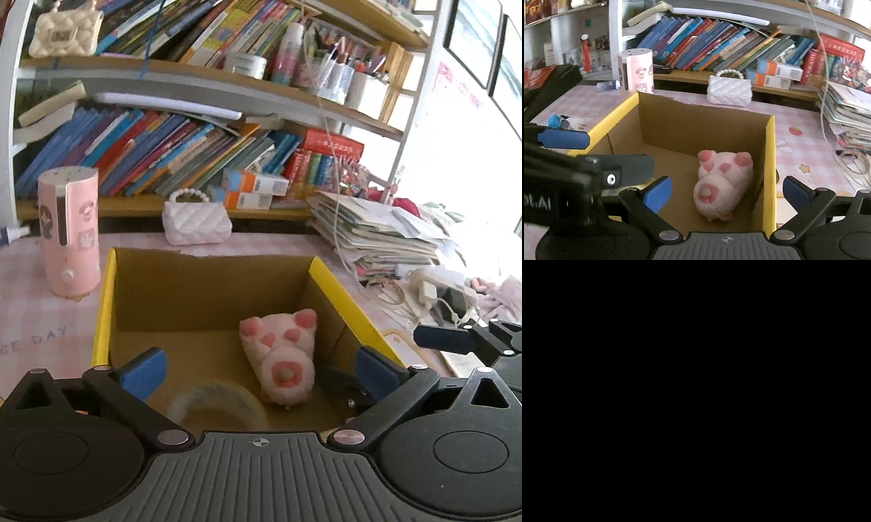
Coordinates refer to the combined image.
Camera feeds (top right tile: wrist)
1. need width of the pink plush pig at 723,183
0.073 m
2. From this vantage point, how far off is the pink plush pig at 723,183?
0.252 m
